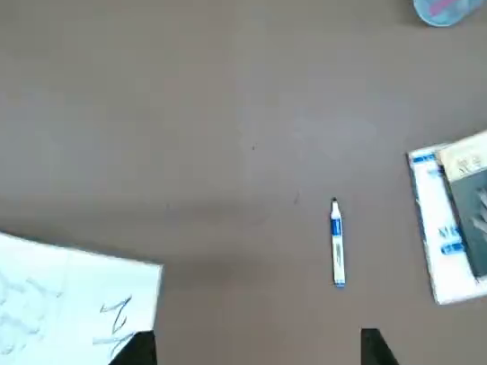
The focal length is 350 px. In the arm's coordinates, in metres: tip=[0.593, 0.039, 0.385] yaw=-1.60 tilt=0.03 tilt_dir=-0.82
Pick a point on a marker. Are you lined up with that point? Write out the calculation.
Marker: at (336, 216)
Spot straight below the gripper: (271, 221)
Gap right in the picture ≈ 0.099 m
Gap up in the picture ≈ 0.008 m
Picture right, in the arm's axes = (cos(yaw), sin(yaw)) = (cos(-1.60), sin(-1.60)) = (-0.029, -1.000)
Picture up, in the arm's axes = (-sin(yaw), cos(yaw)) = (1.000, -0.029)
Move = gap right · picture right + gap up · picture up = 0.099 · (-0.029, -1.000) + 0.008 · (1.000, -0.029) = (0.005, -0.099) m
New position = tip + move = (0.593, 0.039) + (0.005, -0.099) = (0.598, -0.060) m
Distance to move = √(0.005² + (-0.099)²) = 0.099 m
Lined up (within 0.02 m)? 0.099 ≥ 0.02, so no
